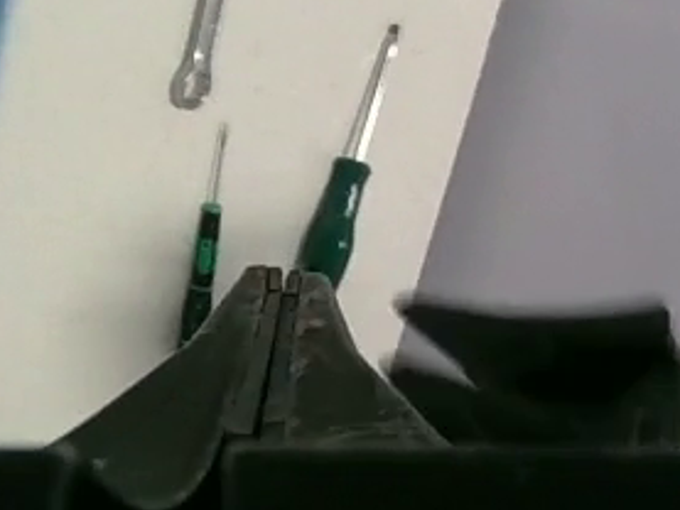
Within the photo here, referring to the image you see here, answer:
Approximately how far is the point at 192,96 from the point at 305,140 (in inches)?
5.05

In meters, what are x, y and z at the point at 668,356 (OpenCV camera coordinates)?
(0.147, 0.045, 0.436)

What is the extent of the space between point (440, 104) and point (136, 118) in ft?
1.169

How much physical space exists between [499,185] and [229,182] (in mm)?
383

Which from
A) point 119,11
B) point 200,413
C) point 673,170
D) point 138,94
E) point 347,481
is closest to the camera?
point 347,481

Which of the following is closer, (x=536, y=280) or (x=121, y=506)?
(x=121, y=506)

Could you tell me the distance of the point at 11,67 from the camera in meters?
0.407

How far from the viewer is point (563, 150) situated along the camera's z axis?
860 millimetres

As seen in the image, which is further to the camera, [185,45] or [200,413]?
[185,45]

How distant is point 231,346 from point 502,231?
2.623ft

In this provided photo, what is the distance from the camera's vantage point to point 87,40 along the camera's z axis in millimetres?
437

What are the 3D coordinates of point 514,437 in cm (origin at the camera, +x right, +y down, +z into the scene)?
(7.3, 7.6, 41.4)

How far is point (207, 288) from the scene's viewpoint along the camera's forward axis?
0.578 m

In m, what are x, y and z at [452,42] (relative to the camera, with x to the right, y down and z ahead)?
(0.090, -0.170, 0.763)

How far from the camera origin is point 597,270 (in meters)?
0.853

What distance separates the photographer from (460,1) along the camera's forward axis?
2.459 ft

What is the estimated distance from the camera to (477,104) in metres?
0.893

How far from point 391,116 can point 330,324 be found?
2.006 feet

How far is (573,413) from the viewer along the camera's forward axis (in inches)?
16.59

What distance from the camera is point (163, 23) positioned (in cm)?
47.5

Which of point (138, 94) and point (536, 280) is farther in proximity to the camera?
point (536, 280)

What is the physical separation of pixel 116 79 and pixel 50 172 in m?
0.056

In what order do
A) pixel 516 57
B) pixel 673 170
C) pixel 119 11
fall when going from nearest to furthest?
pixel 119 11 → pixel 673 170 → pixel 516 57
